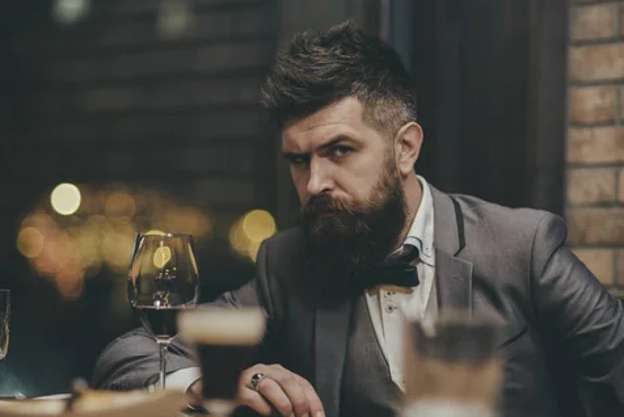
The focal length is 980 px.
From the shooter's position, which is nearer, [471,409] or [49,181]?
[471,409]

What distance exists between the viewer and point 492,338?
1.01 metres

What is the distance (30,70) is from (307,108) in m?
2.31

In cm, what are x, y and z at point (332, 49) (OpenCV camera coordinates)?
(4, -35, 214)

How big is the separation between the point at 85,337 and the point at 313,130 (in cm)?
153

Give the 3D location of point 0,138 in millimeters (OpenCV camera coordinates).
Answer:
(-1296, -292, 4080)

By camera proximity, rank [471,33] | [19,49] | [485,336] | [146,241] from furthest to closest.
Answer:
1. [19,49]
2. [471,33]
3. [146,241]
4. [485,336]

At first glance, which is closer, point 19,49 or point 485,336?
point 485,336

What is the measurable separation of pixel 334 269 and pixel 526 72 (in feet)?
2.74

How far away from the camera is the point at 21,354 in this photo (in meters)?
3.03

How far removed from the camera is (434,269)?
6.90ft

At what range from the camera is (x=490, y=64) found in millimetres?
2603

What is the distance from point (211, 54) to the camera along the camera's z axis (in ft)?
11.5

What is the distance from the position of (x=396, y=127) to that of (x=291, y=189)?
0.71 m

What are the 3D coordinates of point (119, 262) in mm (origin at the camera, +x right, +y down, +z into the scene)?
(-747, 212, 3805)

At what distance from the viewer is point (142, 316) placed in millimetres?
1419

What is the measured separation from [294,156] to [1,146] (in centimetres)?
234

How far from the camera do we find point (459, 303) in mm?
2024

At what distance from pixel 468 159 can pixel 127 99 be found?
5.33 ft

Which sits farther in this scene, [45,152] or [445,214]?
[45,152]

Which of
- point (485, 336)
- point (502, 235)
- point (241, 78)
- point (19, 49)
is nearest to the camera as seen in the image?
point (485, 336)

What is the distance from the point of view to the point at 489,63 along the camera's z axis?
261 cm

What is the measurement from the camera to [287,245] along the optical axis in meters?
2.27
